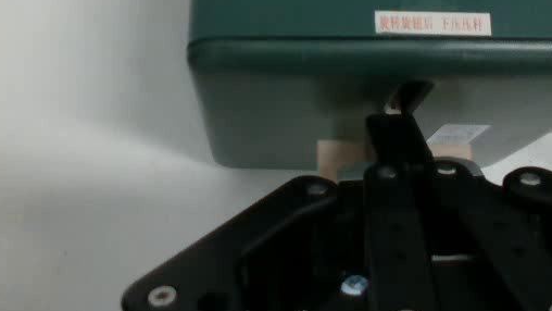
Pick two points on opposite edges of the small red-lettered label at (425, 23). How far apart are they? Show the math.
Actual size ≈ 3.0 cm
Edge pixels: (375, 22), (490, 25)
Size in pixels = √((490 − 375)² + (25 − 22)²) = 115 px
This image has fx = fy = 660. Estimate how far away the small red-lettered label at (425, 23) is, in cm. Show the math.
Depth = focal length × actual size / size in pixels = 660 × 3.0 / 115 = 17.2 cm
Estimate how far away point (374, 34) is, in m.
0.17
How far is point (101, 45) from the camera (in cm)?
33.6
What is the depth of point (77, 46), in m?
0.34
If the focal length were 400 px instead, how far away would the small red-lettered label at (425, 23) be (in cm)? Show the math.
Depth = focal length × actual size / size in pixels = 400 × 3.0 / 115 = 10.4 cm
